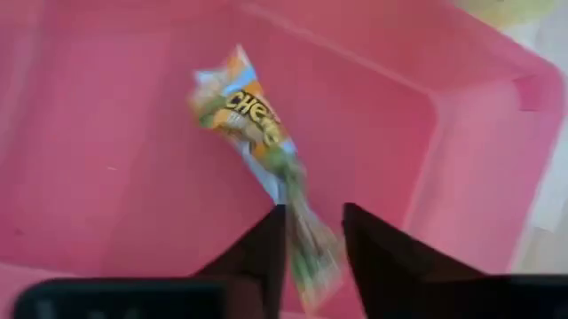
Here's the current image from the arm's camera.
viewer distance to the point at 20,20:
13.6 centimeters.
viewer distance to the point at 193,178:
16.8 centimeters.
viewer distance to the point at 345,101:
18.8 centimeters.
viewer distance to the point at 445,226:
18.4 centimeters.
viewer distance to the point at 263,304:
6.0 centimeters.
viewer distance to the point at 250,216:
17.9 centimeters.
